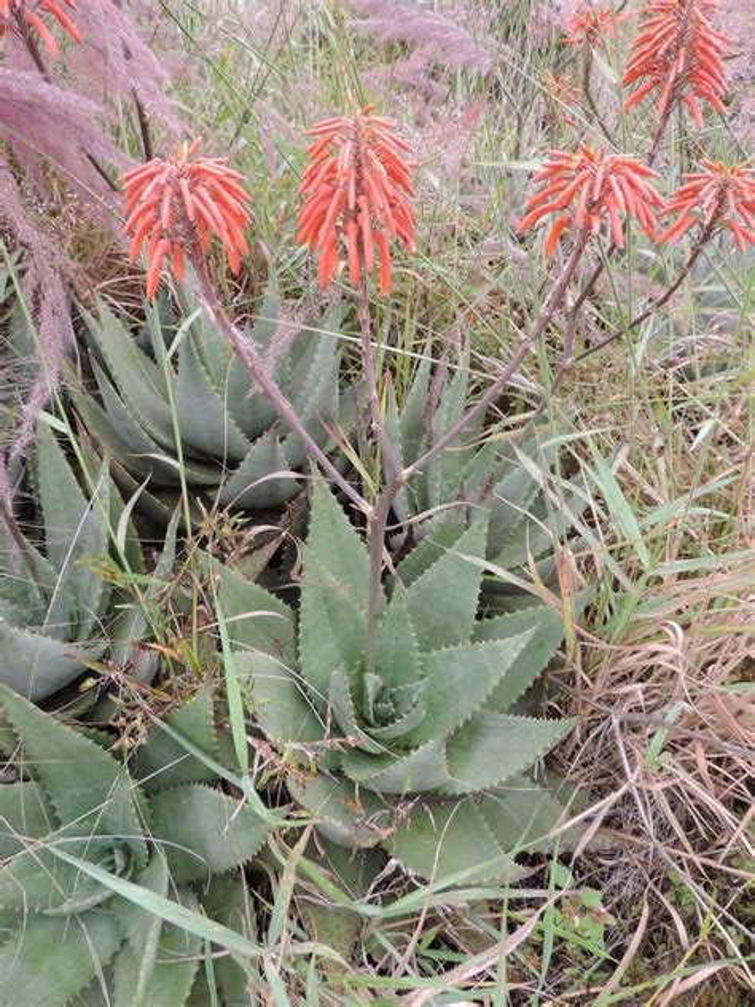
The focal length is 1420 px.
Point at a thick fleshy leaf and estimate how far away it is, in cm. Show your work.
Position in the image: (72, 534)
Edges: (48, 427), (86, 638)
Apparent size = √((86 − 48)² + (638 − 427)²) = 214 px
Physical size ≈ 25.1 cm
Distance from the camera = focal length × physical size ÷ apparent size = 1420 × 25.1 ÷ 214 = 166.6 cm
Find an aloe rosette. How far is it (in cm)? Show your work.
Position in the image: (408, 709)
Edges: (303, 547), (516, 872)
Apparent size = √((516 − 303)² + (872 − 547)²) = 389 px
Physical size ≈ 43.3 cm
Distance from the camera = focal length × physical size ÷ apparent size = 1420 × 43.3 ÷ 389 = 158.1 cm
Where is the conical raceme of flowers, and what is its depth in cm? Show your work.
Position in the image: (357, 195)
Edges: (355, 282), (362, 109)
Apparent size = √((362 − 355)² + (282 − 109)²) = 173 px
Physical size ≈ 14.7 cm
Distance from the camera = focal length × physical size ÷ apparent size = 1420 × 14.7 ÷ 173 = 120.7 cm
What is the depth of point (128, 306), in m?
2.125
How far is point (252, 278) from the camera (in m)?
2.156
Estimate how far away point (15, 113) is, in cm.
152.2
